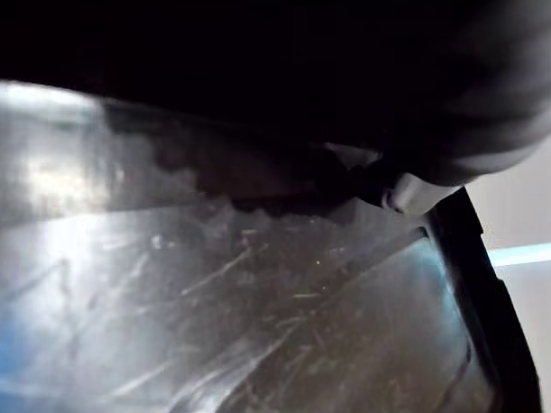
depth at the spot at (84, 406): 2.6 in
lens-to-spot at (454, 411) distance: 5.5 in
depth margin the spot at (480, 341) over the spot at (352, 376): 2.2 in
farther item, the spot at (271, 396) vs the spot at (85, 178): the spot at (271, 396)
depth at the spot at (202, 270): 2.9 in
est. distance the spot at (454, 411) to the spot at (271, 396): 4.7 in
